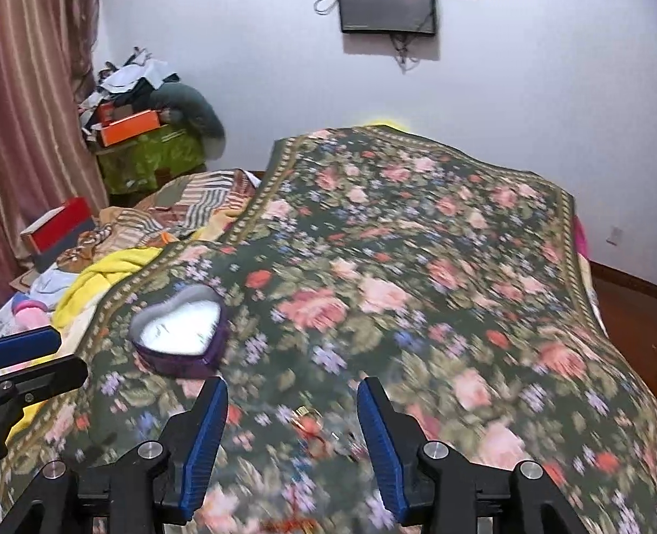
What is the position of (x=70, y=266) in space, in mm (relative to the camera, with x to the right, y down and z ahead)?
(-683, -21, 702)

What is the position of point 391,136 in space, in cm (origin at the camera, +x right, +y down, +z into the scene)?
(16.6, -33.3, 79.9)

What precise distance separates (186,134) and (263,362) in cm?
165.0

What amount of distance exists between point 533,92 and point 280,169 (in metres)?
1.18

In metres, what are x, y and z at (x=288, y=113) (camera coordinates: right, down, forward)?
(-0.175, -0.753, 1.511)

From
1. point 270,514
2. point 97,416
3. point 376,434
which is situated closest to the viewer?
point 376,434

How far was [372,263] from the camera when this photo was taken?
38.6 centimetres

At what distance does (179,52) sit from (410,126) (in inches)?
49.66

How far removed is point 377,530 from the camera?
17.3 cm

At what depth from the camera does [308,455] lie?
0.22 meters

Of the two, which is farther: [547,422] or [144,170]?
[144,170]

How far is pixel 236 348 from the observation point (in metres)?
0.30

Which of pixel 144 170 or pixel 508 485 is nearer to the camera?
pixel 508 485

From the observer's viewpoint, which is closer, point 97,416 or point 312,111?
point 97,416

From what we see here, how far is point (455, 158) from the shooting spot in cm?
73.9

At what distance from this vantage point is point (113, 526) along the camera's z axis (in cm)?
4.0

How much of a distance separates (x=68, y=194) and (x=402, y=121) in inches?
67.65

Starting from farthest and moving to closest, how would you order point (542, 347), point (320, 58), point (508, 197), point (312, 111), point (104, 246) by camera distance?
point (312, 111), point (320, 58), point (104, 246), point (508, 197), point (542, 347)

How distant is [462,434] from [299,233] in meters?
0.45

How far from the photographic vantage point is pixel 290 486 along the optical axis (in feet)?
0.66

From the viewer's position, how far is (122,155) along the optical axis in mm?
1361

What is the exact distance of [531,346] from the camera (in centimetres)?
29.0

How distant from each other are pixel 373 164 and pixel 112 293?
1.946 ft
